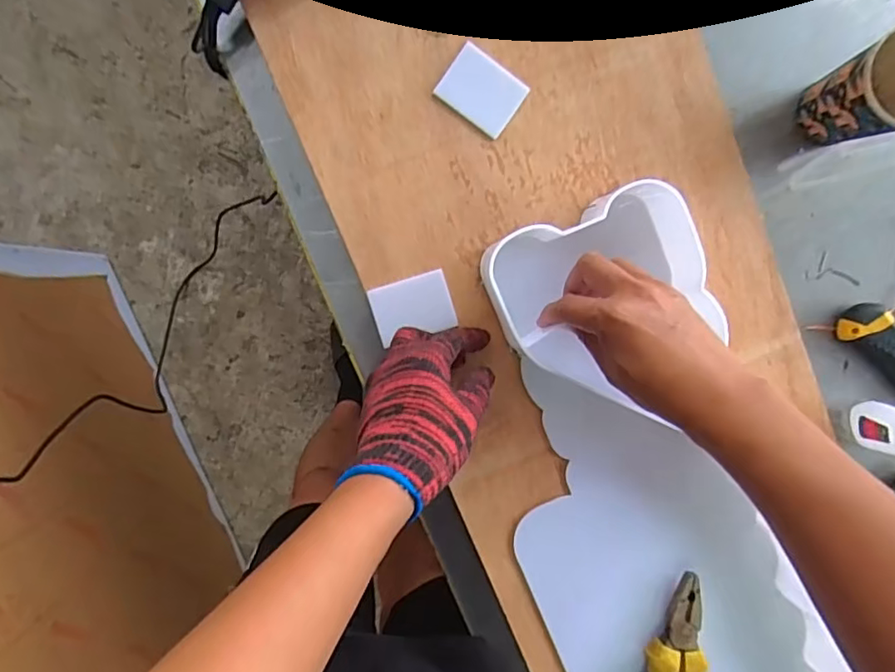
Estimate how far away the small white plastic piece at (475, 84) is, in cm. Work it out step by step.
Opposite edges: (449, 65), (515, 114)
Physical size ≈ 6.6 cm
Size in the image = sqrt((515 - 449)^2 + (114 - 65)^2) = 82 px
Focal length ≈ 570 px
Distance = focal length * physical size / size in the image = 570 * 6.6 / 82 = 45.9 cm
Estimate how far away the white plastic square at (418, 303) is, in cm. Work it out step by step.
Opposite edges: (374, 319), (450, 296)
Physical size ≈ 6.6 cm
Size in the image = sqrt((450 - 374)^2 + (319 - 296)^2) = 79 px
Distance = focal length * physical size / size in the image = 570 * 6.6 / 79 = 47.6 cm
